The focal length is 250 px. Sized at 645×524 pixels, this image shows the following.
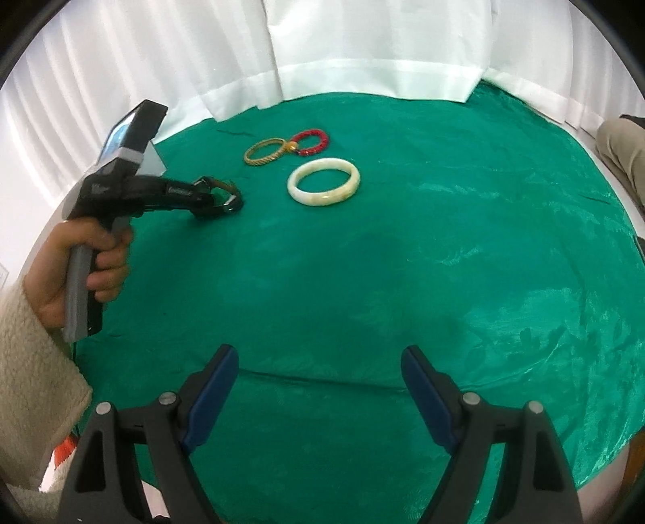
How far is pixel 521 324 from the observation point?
0.135 meters

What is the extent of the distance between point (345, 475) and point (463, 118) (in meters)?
0.509

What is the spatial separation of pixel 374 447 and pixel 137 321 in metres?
0.242

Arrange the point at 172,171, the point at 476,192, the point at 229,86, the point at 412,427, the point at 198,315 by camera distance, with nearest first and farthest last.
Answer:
1. the point at 412,427
2. the point at 198,315
3. the point at 476,192
4. the point at 172,171
5. the point at 229,86

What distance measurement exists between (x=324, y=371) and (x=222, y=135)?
495 millimetres

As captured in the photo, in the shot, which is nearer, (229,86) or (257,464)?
(257,464)

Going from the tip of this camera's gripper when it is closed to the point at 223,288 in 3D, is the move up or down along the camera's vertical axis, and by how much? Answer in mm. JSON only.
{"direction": "up", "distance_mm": 28}

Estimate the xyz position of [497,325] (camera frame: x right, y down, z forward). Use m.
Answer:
(0.127, 0.034, 0.140)

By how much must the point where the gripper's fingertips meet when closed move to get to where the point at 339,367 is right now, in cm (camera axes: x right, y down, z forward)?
(1.2, 2.0, 2.2)

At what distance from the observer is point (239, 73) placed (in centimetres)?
41.2

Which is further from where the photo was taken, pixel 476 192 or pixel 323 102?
pixel 323 102

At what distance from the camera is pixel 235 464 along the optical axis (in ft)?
0.403

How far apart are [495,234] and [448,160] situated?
0.125 meters

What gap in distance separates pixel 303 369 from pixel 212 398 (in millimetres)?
83

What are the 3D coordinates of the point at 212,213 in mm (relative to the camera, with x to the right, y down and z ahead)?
(-123, -75, 259)

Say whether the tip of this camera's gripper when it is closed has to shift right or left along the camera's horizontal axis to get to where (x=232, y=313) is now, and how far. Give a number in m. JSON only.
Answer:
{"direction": "left", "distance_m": 0.070}

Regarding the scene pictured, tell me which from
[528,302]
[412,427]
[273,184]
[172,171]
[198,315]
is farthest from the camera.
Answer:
[172,171]

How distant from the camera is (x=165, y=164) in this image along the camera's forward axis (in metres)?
0.419

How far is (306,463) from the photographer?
12.0 cm

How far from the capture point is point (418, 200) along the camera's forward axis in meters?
0.218

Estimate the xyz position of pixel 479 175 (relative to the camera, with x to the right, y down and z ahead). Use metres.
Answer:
(0.189, -0.121, 0.226)

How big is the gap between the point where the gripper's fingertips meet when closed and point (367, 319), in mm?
48

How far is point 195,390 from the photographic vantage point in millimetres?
73

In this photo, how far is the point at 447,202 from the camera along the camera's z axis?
21.0cm

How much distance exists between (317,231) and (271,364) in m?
0.121

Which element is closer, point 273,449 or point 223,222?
point 273,449

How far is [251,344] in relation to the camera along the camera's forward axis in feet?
0.556
